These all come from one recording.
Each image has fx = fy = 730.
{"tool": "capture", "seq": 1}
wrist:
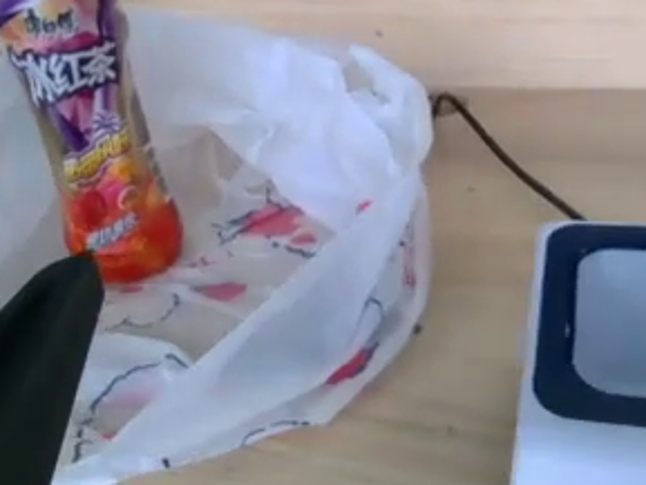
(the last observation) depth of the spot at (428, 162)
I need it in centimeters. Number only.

50.7

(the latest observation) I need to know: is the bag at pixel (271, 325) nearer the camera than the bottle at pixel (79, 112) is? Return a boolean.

True

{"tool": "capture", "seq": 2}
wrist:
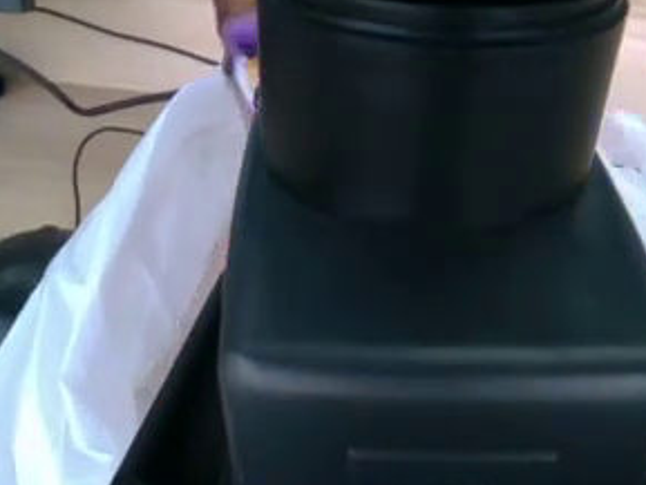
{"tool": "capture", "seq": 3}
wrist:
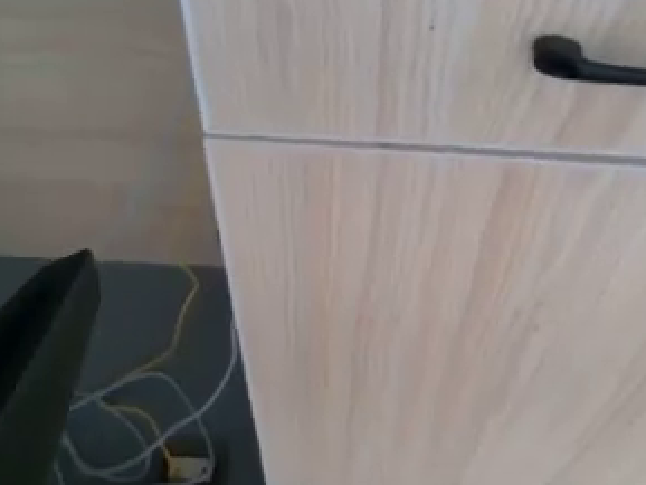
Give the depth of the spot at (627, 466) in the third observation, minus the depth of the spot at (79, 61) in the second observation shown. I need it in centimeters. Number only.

12.2

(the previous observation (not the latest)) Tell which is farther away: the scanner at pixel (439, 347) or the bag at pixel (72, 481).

bag

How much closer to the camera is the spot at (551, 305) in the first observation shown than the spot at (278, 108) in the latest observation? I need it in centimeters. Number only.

12.7

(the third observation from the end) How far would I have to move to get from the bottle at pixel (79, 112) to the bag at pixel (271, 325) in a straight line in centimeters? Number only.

15.3

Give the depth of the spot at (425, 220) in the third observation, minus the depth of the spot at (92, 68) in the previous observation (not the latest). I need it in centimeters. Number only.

-19.0

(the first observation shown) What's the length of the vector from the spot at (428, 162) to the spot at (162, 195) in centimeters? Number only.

18.5

